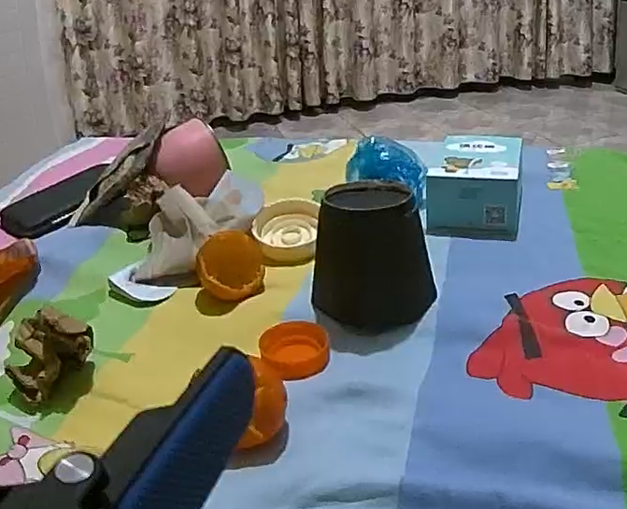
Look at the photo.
Is the black upturned bin @ [372, 258] nearer the camera than the spot at pixel [358, 118] is?
Yes.
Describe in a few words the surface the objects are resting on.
A colorful cartoon-print cloth
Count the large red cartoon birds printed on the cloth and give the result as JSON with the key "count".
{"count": 1}
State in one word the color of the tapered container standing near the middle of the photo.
Black
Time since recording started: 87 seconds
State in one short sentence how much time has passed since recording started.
87 seconds have passed since recording started.
Which of the spot at pixel [356, 91] and the teal box @ [472, 174] is at the front, depth-wise?
teal box @ [472, 174]
